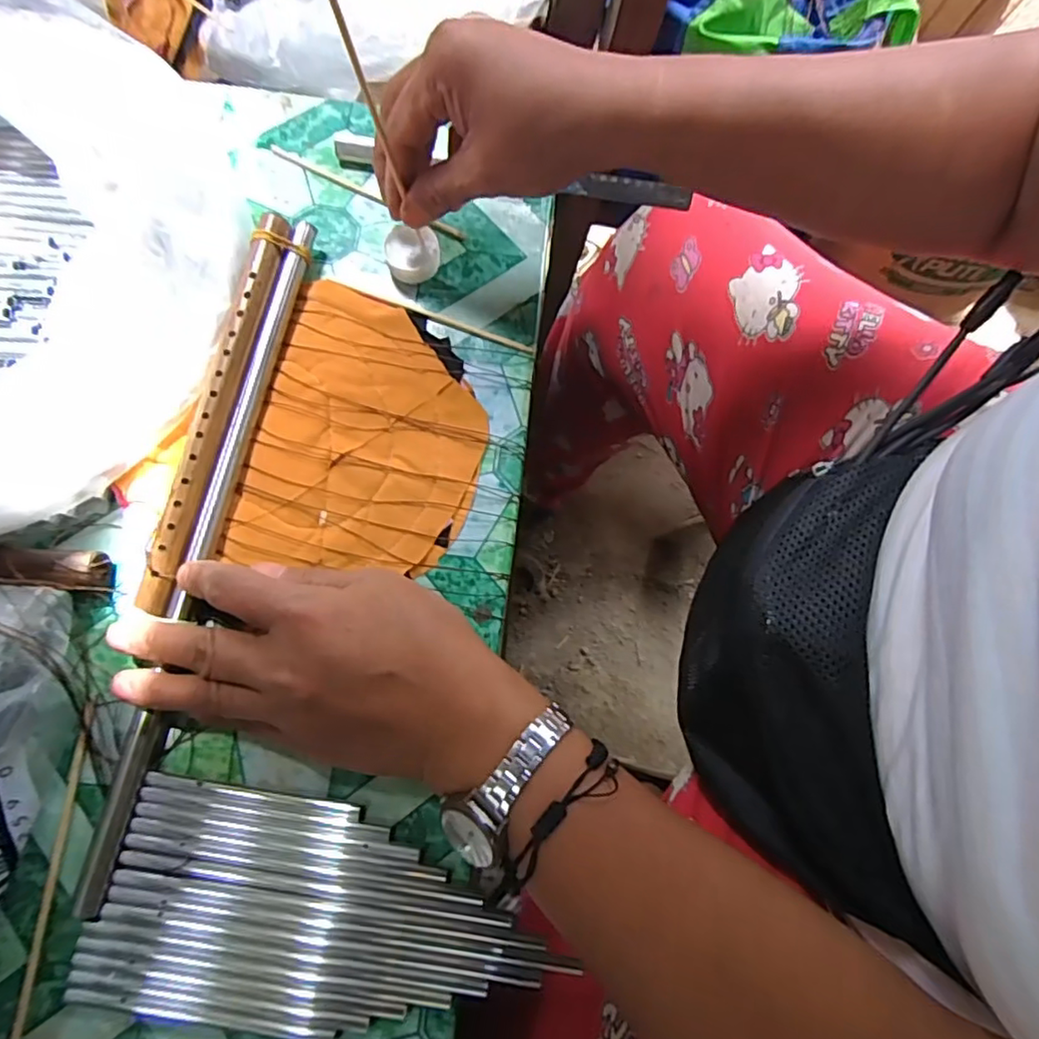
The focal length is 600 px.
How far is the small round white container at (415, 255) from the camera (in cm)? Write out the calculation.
Edge pixels: (409, 226), (409, 285)
True size: about 3.3 cm
Apparent size = 285 - 226 = 59 px
Depth = focal length * true size / apparent size = 600 * 3.3 / 59 = 33.6 cm
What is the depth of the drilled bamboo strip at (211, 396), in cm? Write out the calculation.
Edge pixels: (278, 215), (145, 612)
True size: about 21.1 cm
Apparent size = sqrt((278 - 145)^2 + (612 - 215)^2) = 419 px
Depth = focal length * true size / apparent size = 600 * 21.1 / 419 = 30.2 cm
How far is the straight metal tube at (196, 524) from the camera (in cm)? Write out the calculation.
Edge pixels: (285, 218), (76, 915)
True size: about 35.5 cm
Apparent size = sqrt((285 - 76)^2 + (915 - 218)^2) = 728 px
Depth = focal length * true size / apparent size = 600 * 35.5 / 728 = 29.3 cm
